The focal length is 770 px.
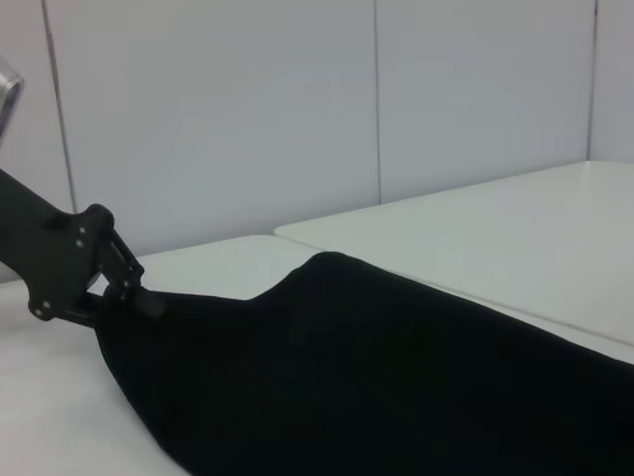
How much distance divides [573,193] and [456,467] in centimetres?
69.6

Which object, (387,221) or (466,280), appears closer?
(466,280)

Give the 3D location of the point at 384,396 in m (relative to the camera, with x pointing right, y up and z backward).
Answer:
(0.039, -0.091, -0.443)

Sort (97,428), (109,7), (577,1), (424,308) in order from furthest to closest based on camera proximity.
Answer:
1. (577,1)
2. (109,7)
3. (424,308)
4. (97,428)

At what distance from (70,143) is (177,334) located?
299 millimetres

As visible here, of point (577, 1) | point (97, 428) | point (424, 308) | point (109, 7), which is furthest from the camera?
point (577, 1)

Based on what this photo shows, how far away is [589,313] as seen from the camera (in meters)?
0.56

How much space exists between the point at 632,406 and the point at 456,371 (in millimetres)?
100

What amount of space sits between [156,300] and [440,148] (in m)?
0.57

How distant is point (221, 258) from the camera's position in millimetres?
774

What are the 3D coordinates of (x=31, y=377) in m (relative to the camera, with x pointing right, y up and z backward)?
(-0.186, -0.091, -0.501)

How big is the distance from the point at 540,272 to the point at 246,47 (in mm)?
392

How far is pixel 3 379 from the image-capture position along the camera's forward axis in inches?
19.70

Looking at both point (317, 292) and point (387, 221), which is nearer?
point (317, 292)

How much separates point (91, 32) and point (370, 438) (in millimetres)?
517

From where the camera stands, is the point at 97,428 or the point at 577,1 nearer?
the point at 97,428

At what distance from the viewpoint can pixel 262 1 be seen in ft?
2.74

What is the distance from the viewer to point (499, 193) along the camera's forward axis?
1.01 m

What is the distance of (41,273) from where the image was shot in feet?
1.66

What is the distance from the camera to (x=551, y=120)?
44.39 inches

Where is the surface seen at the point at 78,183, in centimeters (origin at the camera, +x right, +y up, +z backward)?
(-23.5, 5.4, -75.8)

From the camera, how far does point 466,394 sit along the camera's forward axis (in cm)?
44.1

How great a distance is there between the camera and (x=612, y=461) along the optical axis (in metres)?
0.37
